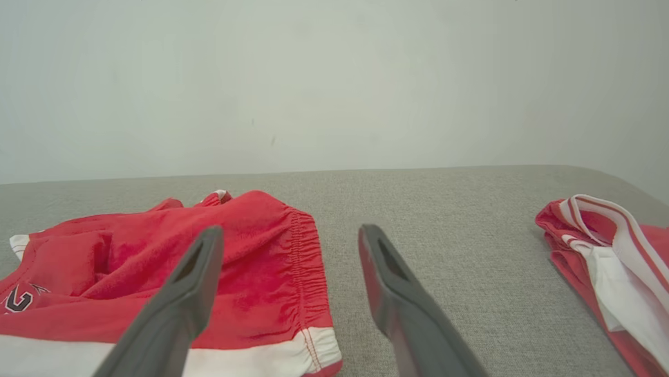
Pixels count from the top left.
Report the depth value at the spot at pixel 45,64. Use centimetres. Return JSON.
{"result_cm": 60.0}
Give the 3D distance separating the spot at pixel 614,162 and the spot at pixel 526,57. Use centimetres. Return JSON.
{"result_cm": 25.5}
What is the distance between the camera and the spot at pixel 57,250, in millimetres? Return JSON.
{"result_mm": 213}
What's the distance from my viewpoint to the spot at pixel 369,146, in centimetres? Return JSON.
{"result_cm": 64.0}
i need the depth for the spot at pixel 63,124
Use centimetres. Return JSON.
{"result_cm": 63.9}
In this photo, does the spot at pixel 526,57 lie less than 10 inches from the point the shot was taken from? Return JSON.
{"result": false}
